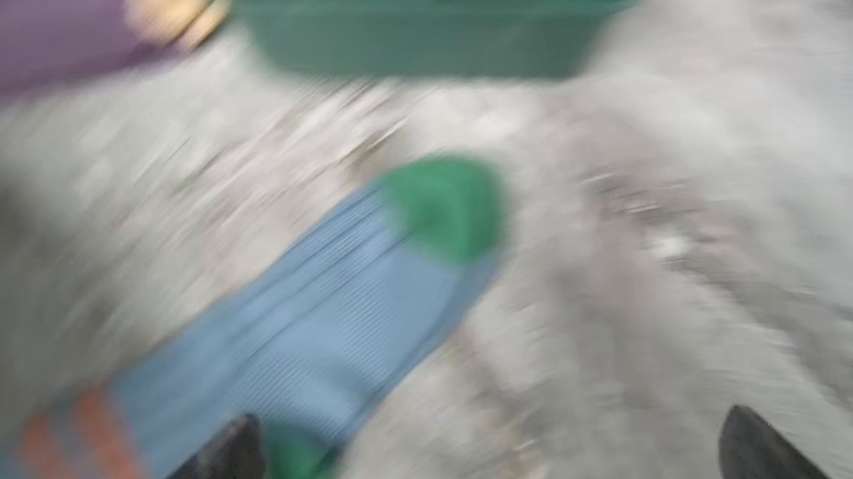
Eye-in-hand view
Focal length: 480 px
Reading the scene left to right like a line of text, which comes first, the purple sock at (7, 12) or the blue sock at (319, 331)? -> the purple sock
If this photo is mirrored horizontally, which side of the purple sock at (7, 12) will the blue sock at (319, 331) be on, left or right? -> left
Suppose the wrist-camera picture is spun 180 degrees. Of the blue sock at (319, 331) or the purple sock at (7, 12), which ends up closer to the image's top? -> the blue sock
